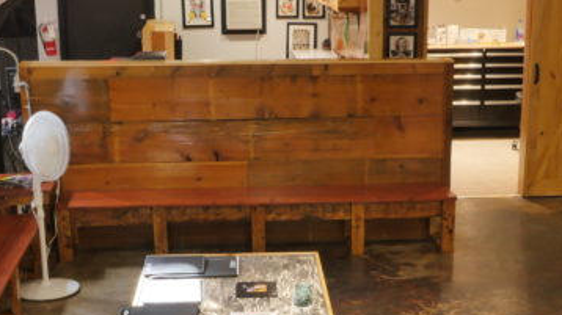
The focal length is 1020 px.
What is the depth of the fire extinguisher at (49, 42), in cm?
1221.7
